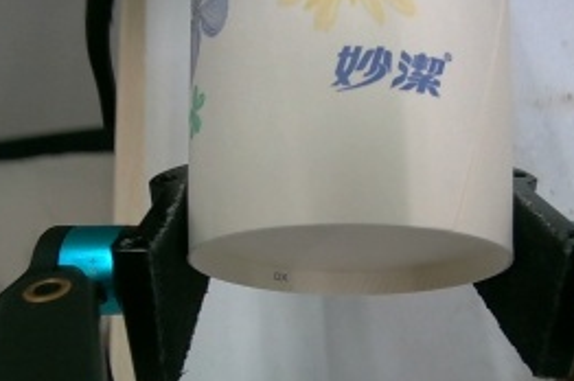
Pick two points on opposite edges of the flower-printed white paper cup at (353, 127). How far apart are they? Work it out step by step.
True size ≈ 5.6 cm
Endpoints: (191, 127), (509, 127)
Size in pixels = 509 - 191 = 318 px
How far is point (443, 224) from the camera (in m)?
0.071
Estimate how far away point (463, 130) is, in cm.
7.5
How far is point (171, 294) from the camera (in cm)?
8.6
